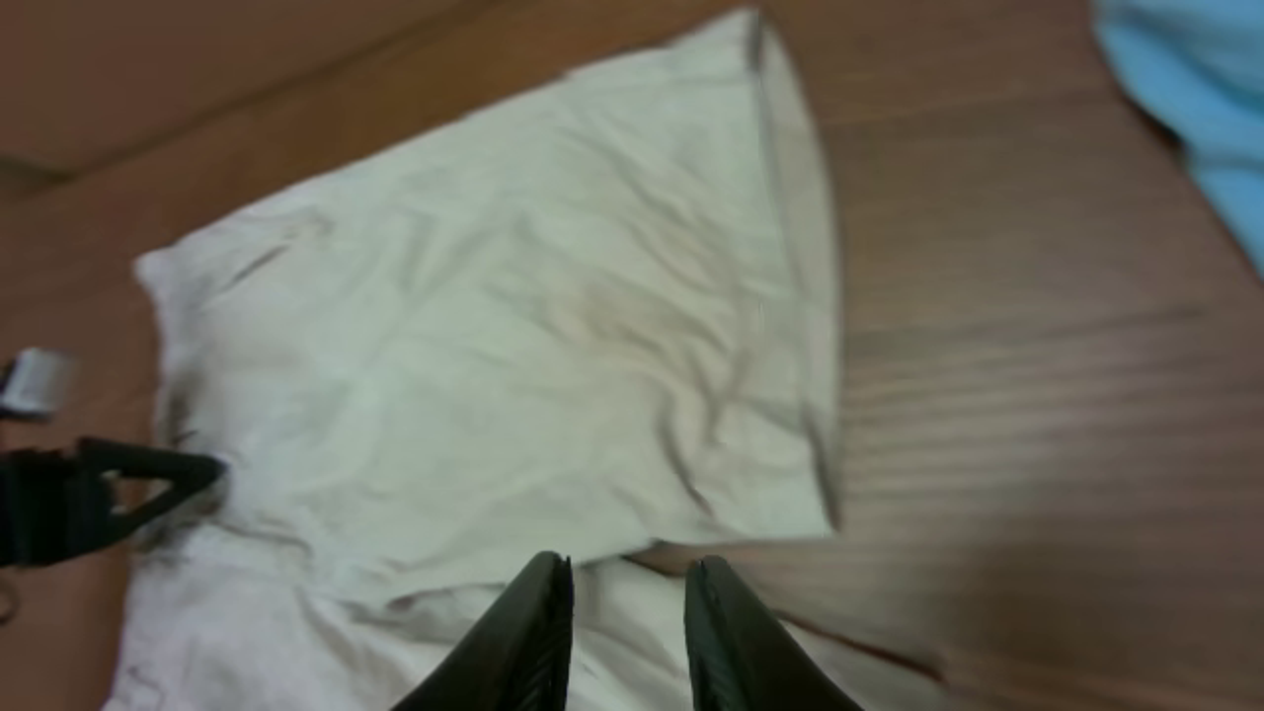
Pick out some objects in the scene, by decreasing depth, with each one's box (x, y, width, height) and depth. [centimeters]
1. white cloth: [111, 12, 726, 699], 33.7 cm
2. blue cloth: [1096, 0, 168, 275], 21.8 cm

